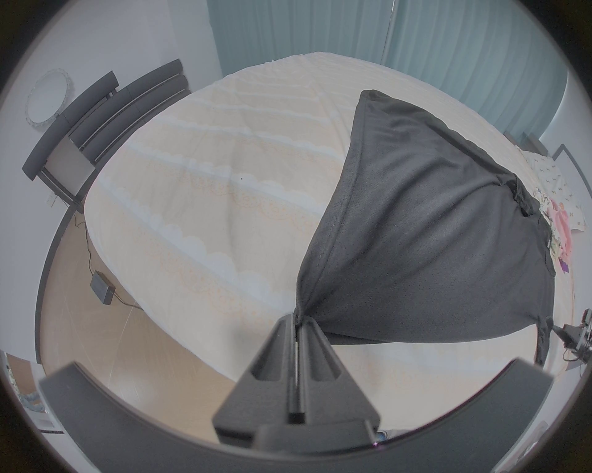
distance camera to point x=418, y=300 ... 9 centimeters.
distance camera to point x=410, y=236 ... 11 centimeters.
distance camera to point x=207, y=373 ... 9 centimeters.
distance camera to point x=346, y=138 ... 17 centimeters.
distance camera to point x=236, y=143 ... 17 centimeters.
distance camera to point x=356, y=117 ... 20 centimeters.
